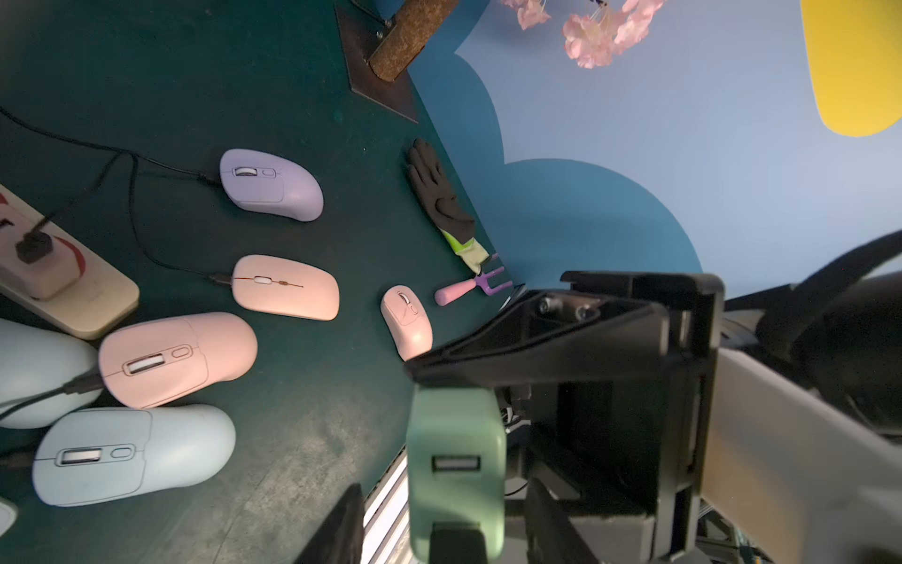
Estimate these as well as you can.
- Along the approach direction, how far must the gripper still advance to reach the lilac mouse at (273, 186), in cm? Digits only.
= 28.5
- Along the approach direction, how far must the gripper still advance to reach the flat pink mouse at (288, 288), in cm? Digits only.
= 23.6
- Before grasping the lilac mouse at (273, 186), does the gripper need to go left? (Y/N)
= Y
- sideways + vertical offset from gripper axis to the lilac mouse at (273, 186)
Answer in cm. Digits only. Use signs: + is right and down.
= (-18.0, -4.3)
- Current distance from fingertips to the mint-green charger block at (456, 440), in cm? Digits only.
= 2.0
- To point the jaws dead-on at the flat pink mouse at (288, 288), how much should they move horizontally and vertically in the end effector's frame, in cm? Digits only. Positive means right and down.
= (-16.2, 4.5)
